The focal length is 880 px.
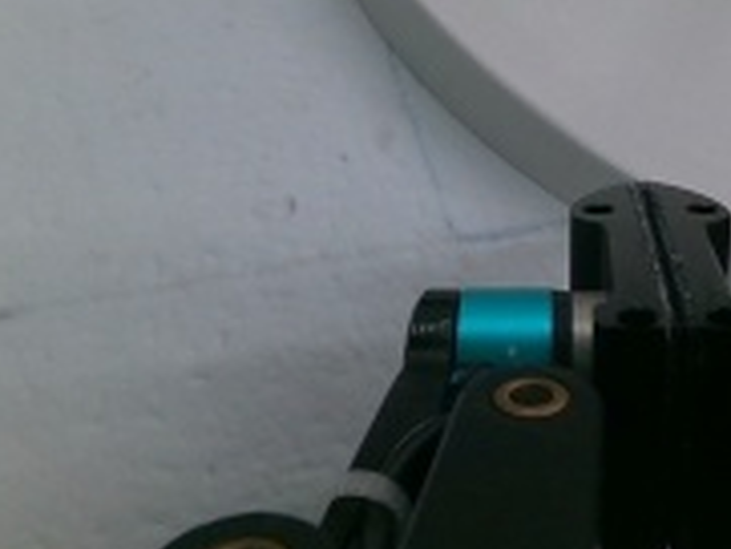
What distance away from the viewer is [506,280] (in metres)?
0.126

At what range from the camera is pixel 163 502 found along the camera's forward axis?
10.8 centimetres

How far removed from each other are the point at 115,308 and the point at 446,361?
5.3 centimetres

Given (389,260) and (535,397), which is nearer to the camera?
(535,397)

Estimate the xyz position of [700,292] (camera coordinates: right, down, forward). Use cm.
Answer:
(3.0, 0.2, 7.5)

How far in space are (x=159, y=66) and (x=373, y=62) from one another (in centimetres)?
3.1

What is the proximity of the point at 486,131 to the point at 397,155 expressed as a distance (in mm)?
14

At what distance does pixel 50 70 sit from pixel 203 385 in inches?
2.05

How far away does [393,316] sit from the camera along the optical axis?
122mm

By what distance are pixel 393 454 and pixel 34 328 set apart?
0.199 feet

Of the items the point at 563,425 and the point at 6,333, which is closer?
the point at 563,425

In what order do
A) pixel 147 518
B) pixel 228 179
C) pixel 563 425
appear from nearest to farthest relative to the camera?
pixel 563 425, pixel 147 518, pixel 228 179

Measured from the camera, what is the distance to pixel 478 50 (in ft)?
0.431

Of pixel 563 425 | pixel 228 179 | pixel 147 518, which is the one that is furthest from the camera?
pixel 228 179

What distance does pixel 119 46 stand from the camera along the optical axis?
0.136 m

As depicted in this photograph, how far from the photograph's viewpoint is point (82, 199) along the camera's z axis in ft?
0.408

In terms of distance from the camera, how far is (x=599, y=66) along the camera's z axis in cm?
13.3

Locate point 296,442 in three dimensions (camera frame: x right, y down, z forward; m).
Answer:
(-0.008, 0.020, 0.113)

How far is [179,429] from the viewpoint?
0.112 metres

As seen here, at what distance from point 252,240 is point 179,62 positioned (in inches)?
1.25

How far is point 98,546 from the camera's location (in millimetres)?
105

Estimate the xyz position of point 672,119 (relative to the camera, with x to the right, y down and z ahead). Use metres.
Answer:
(0.048, -0.024, 0.130)

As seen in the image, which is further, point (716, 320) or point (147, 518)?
point (147, 518)
